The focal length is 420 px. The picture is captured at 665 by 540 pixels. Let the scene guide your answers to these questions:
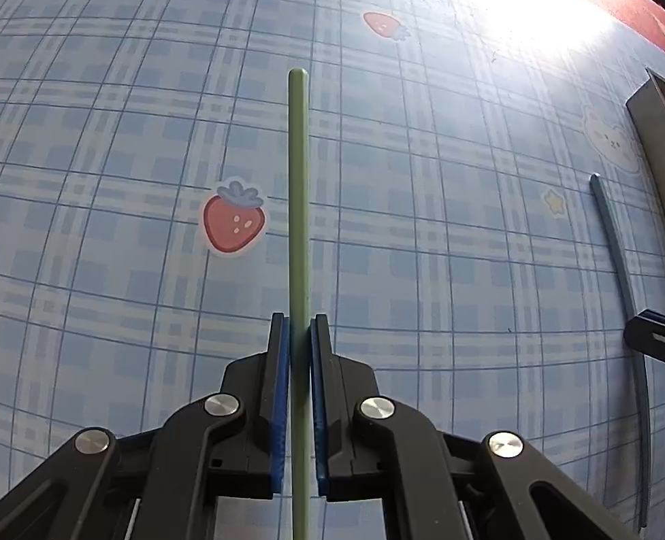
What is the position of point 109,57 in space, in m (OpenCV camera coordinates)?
(-0.111, -0.104, 0.168)

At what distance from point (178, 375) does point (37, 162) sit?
0.110 m

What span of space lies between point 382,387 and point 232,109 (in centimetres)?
13.6

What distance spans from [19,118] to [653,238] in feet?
1.268

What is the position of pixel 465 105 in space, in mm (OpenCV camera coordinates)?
(77, -91, 216)

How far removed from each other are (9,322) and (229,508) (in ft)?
0.349

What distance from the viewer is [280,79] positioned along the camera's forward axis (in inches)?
7.41

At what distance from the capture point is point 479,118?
215 mm

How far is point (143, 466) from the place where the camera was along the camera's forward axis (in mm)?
69

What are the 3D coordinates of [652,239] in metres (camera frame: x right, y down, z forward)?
(0.226, -0.013, 0.231)

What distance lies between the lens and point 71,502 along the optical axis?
51mm

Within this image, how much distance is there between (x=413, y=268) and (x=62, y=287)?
0.141 m

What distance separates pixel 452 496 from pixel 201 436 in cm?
4.6

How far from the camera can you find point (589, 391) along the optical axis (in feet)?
0.592

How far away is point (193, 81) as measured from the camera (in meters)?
0.176

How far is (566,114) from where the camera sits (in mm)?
243

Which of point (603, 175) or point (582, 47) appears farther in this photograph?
point (582, 47)

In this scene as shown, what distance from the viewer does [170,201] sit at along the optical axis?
0.512ft

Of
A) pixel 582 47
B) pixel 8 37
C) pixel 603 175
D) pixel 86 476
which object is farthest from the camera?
pixel 582 47

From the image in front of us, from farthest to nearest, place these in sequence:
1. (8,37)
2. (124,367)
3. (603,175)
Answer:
(603,175)
(8,37)
(124,367)

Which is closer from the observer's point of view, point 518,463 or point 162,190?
point 518,463

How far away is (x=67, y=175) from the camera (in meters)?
0.147
